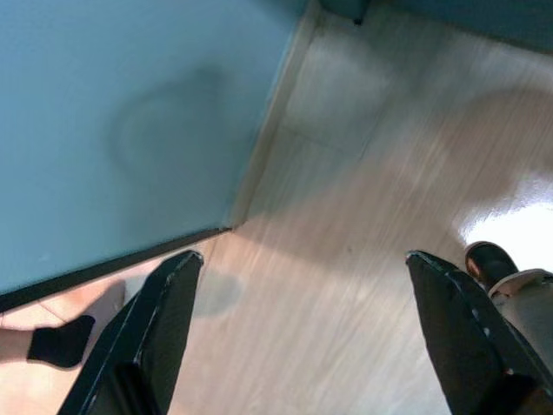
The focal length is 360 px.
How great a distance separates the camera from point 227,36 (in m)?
0.45

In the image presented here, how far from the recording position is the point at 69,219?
346 mm

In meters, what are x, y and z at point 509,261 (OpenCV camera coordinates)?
(0.386, 0.089, 0.576)

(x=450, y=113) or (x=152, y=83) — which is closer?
(x=152, y=83)

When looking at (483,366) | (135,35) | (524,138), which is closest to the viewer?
(483,366)

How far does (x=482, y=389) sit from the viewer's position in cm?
7.1

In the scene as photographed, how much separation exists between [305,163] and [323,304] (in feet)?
0.93

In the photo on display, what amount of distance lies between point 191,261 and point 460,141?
61.6cm

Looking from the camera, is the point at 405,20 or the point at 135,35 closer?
the point at 135,35

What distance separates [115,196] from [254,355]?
52.2cm

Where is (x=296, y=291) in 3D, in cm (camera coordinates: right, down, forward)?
(4.2, 17.1, 72.6)

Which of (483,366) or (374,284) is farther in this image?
(374,284)

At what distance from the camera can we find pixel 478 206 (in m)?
0.60

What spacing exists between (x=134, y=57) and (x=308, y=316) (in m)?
0.57

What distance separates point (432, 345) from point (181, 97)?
392mm

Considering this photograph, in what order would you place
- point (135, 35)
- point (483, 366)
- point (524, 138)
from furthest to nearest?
point (524, 138) > point (135, 35) > point (483, 366)

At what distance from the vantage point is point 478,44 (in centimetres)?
58.7

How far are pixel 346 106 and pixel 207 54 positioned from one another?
322mm

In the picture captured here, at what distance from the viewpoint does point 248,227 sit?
0.74 metres

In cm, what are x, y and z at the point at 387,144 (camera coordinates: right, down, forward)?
(20.2, -11.4, 64.1)

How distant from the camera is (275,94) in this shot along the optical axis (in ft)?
2.14

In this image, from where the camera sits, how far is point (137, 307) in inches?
3.11

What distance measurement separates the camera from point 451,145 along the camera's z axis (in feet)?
1.99
